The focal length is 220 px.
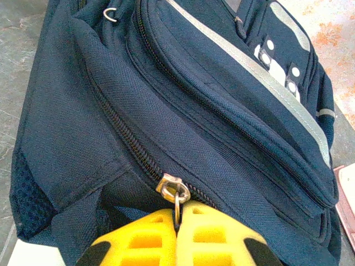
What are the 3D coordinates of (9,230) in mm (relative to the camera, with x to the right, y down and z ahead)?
(-115, 67, 150)

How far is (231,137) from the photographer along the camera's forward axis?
0.433 feet

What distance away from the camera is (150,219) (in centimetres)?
7.7

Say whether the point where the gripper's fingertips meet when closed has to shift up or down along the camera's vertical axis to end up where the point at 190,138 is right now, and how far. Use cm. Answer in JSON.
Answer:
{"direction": "up", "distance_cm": 3.3}

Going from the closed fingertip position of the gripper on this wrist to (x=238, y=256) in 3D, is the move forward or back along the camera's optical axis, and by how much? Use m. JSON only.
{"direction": "back", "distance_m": 0.038}

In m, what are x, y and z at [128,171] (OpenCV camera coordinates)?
(-0.019, 0.015, 0.086)

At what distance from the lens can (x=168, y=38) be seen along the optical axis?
12.5 centimetres

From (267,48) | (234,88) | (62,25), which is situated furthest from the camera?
(267,48)

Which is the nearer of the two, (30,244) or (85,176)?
(85,176)

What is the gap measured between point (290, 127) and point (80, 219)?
0.15 m

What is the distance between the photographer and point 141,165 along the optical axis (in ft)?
0.29

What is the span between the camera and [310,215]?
0.16m

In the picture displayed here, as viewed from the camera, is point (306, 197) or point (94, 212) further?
point (306, 197)

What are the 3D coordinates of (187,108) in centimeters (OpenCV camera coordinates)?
(0.7, -1.4, 12.3)

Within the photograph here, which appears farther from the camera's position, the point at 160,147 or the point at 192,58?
the point at 192,58

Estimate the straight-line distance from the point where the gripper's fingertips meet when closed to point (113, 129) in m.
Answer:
0.05

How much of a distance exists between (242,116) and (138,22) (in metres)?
0.08

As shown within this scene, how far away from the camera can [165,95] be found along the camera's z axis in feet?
0.40

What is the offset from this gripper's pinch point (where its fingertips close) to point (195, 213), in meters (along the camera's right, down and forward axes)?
(0.007, -0.005, -0.013)

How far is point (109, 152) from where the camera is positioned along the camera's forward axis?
3.55 inches

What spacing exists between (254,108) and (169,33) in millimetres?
77

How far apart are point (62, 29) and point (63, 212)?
9.5 centimetres

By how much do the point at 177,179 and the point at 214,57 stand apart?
9.5 centimetres

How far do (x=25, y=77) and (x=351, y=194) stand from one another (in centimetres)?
43.3

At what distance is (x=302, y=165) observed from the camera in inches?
5.64

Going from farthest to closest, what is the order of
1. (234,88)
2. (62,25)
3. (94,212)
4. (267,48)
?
(267,48) → (234,88) → (62,25) → (94,212)

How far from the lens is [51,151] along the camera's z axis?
0.10 metres
